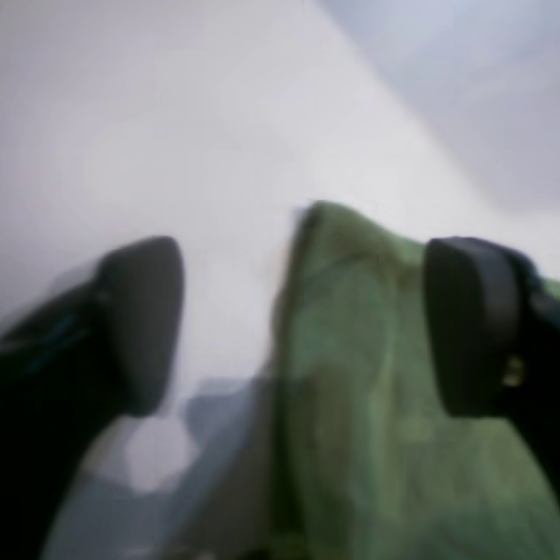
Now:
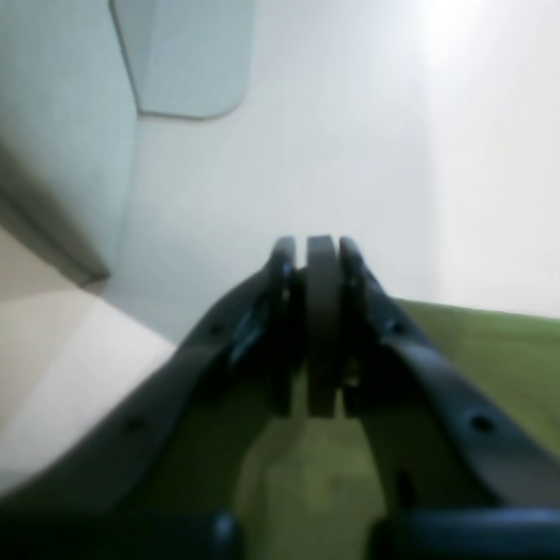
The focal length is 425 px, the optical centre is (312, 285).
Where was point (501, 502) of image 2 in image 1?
on the gripper
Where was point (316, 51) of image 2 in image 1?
out of view
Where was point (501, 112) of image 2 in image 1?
out of view
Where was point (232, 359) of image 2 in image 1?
on the gripper
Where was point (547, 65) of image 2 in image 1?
out of view
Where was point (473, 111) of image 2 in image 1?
out of view
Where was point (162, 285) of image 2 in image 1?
out of view
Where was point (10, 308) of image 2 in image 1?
out of view
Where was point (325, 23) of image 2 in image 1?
out of view
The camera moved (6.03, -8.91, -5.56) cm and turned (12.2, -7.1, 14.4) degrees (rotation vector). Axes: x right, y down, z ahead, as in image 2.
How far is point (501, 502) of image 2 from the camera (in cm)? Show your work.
Same point in image 1: it moves with the camera, so can't triangulate
Depth: about 4.9 cm
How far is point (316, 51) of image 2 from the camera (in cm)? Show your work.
Same point in image 1: out of view, so can't triangulate
Depth: about 27.2 cm
